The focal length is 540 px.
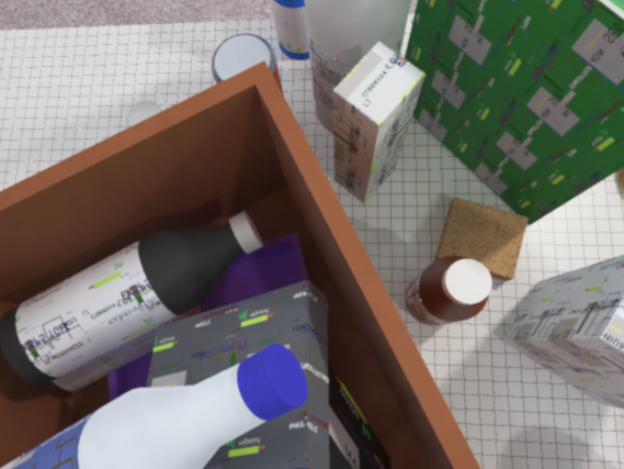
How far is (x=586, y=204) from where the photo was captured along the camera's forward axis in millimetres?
524

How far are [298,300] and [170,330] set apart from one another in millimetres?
108

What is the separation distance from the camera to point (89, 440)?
0.266 metres

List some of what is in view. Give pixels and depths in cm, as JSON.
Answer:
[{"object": "bottle", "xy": [161, 430], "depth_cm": 25.3}, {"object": "box", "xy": [483, 236], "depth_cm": 49.9}]

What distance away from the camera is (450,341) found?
1.653 feet

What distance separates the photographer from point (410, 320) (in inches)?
20.04

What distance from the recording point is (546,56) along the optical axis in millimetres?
333

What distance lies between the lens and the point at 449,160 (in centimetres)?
53.8

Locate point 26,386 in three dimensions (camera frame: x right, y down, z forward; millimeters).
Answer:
(-241, 128, 439)

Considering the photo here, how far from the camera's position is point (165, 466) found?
0.830 ft

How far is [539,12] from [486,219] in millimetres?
223

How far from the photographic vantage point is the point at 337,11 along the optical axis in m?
0.355

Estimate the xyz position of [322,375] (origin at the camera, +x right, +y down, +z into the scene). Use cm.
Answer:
(0.6, 8.1, 31.3)

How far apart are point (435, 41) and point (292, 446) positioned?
309mm
